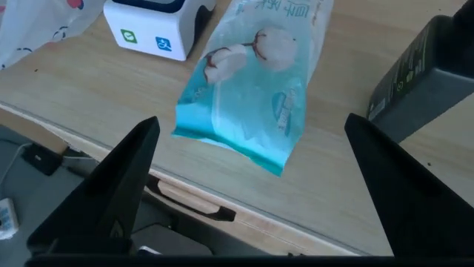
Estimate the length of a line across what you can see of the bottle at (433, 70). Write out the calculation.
Actual size ≈ 5.8 cm
Opposite edges: (407, 48), (466, 97)
Apparent size = √((466 - 407)² + (97 - 48)²) = 77 px
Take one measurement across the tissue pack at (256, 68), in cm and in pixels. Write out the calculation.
Actual size ≈ 10.2 cm
Opposite edges: (204, 48), (306, 88)
Apparent size = √((306 - 204)² + (88 - 48)²) = 110 px
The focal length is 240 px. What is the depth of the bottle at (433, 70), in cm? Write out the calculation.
Distance from the camera = focal length · actual size / apparent size = 240 · 5.8 / 77 = 18.1 cm
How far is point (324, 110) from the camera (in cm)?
27.8
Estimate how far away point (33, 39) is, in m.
0.276
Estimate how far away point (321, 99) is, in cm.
28.4
